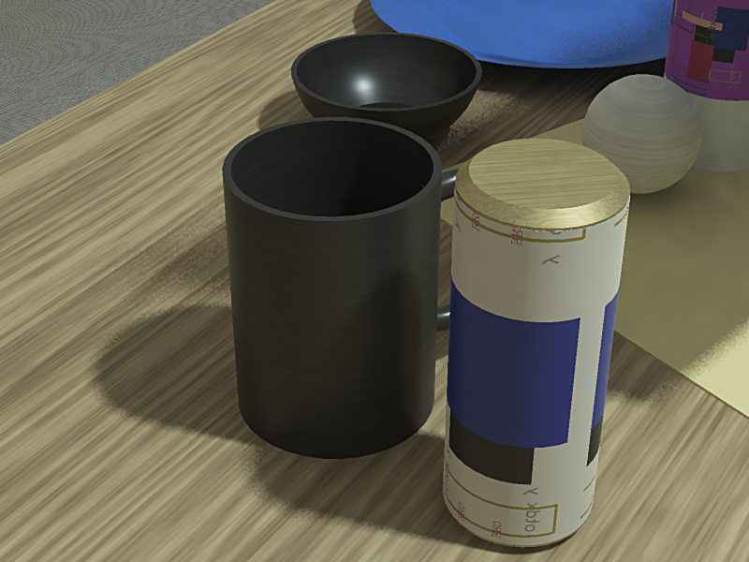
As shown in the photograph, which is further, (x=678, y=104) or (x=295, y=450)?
(x=678, y=104)

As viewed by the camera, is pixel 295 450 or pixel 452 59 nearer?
pixel 295 450

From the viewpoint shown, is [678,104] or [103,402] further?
[678,104]

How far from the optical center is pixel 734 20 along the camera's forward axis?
63.6 centimetres

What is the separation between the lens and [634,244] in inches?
24.41

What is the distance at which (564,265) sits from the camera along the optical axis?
388mm

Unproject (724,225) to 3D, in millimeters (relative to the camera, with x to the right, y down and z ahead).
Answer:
(168, -27, 635)

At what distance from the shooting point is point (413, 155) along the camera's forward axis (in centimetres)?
49.2

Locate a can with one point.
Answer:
[530, 336]

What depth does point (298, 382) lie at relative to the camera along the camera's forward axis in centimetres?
47.7

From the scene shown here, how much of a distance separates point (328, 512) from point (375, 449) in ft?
0.12

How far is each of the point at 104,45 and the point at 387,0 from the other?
228.8 centimetres

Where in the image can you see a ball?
(644, 130)

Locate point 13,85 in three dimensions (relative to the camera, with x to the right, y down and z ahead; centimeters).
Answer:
(-77.0, -41.7, 282.8)

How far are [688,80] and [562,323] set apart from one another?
0.996 ft

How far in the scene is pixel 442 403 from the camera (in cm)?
52.2

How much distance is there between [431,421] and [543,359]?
114 mm

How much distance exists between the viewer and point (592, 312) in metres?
0.40

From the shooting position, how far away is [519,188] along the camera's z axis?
39.2 centimetres
